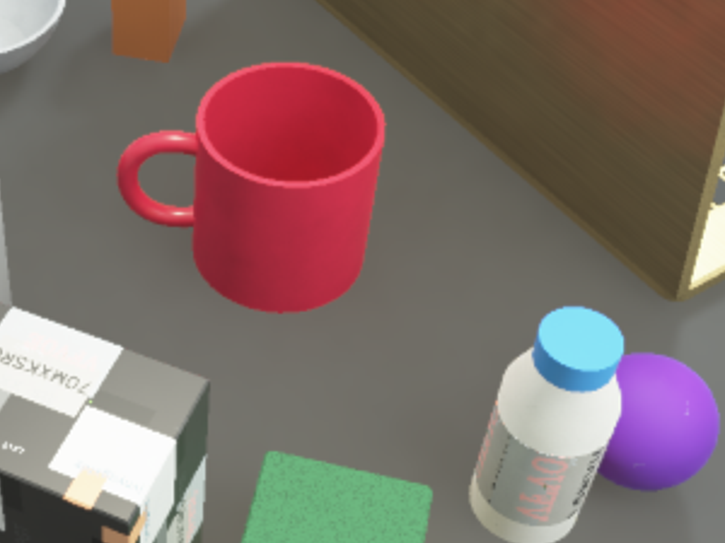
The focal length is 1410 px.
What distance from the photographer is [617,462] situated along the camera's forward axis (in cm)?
59.6

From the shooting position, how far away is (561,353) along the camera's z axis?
1.744 feet

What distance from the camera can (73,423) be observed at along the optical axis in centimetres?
43.0

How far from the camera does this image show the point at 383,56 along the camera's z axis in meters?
0.803

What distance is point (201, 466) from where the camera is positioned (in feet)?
1.573

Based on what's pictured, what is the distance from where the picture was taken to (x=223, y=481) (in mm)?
603

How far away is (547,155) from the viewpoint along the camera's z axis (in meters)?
0.717

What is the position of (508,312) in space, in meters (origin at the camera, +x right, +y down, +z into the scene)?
(0.067, 0.019, 0.687)

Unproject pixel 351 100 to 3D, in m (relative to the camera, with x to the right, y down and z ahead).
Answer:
(-0.005, -0.079, 0.665)

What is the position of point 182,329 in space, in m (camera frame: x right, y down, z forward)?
(-0.083, 0.027, 0.657)

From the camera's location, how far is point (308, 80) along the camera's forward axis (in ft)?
2.198

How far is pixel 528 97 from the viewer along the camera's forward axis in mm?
703
